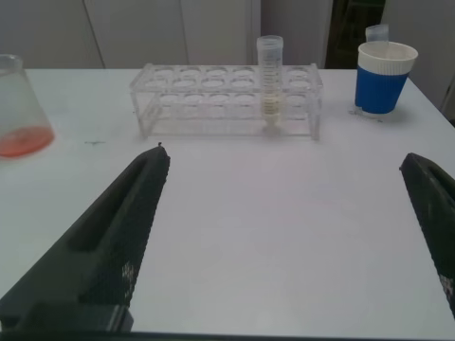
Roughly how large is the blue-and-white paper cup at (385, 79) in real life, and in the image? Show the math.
True size ~ 10.0 cm
Edges: (384, 113), (388, 42)
Apparent size = sqrt((388 - 384)**2 + (113 - 42)**2) = 71 px
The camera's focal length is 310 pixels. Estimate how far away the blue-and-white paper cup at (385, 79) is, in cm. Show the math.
Depth = focal length * true size / apparent size = 310 * 10.0 / 71 = 43.7 cm
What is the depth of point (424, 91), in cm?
155.7
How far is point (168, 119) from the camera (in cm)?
41.5
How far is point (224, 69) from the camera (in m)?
0.425
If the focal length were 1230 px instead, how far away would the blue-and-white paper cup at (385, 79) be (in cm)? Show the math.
Depth = focal length * true size / apparent size = 1230 * 10.0 / 71 = 173.2 cm
